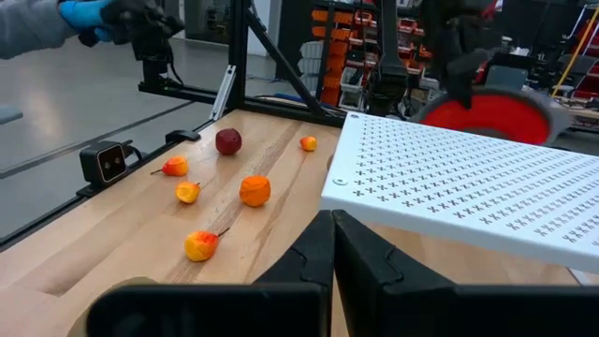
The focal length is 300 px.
distance camera the spot at pixel (110, 85)
Round it. -> 3.72 m
Checking: how far is the spot at pixel (125, 101) from my camera right now? Round it. -> 3.26 m
Estimate how far from the lens the spot at pixel (463, 181) is. Round it. -> 0.23 m
I need to know: is the spot at pixel (464, 262) over 0.15 m from the camera? (Y/N) -> Y
How far back from the lens is the spot at pixel (225, 209)? Round it. -> 0.40 m
Please report the distance between the lens and the spot at pixel (308, 228). Round it. -> 0.09 m
What's the z-distance of the spot at pixel (271, 190) from the camera? Round it. -> 0.45 m
